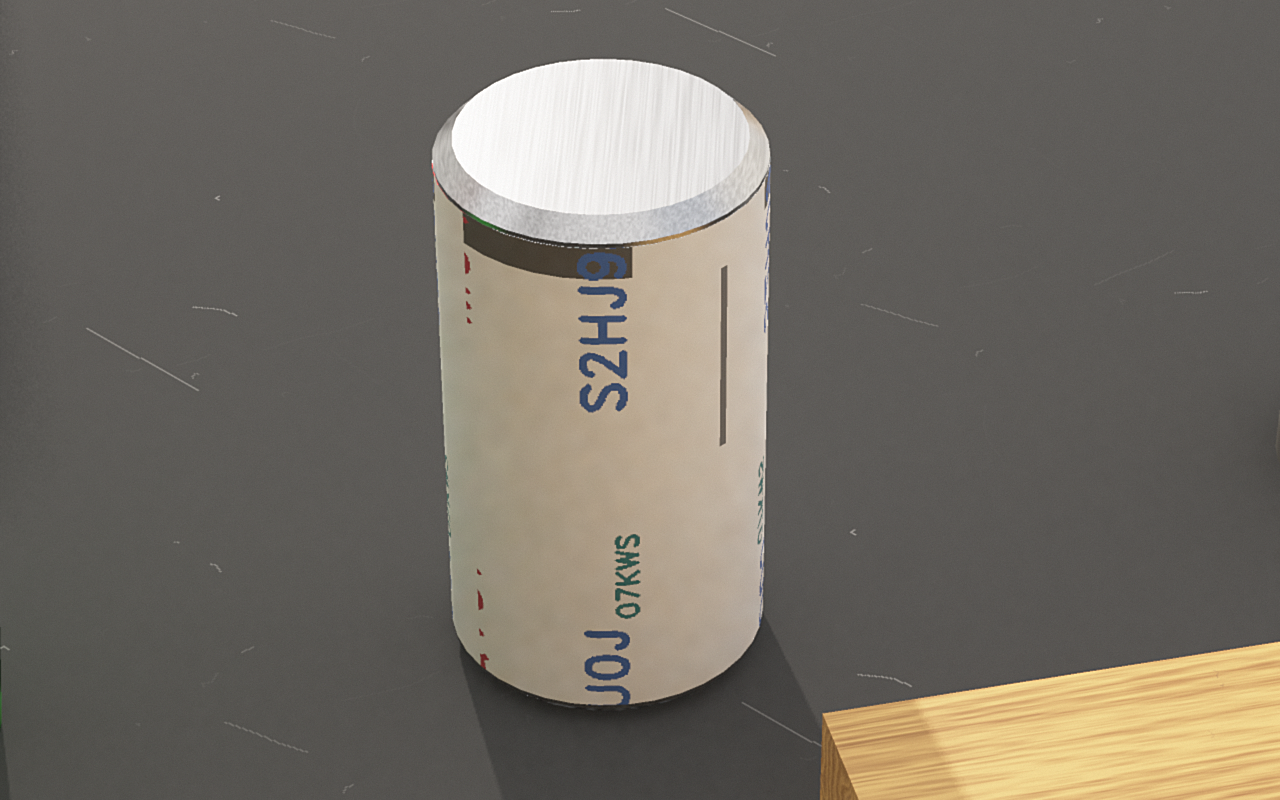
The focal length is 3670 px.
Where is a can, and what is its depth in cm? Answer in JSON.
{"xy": [604, 379], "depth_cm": 70.8}
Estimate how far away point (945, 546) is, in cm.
80.6
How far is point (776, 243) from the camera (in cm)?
90.6
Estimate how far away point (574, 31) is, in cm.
99.2
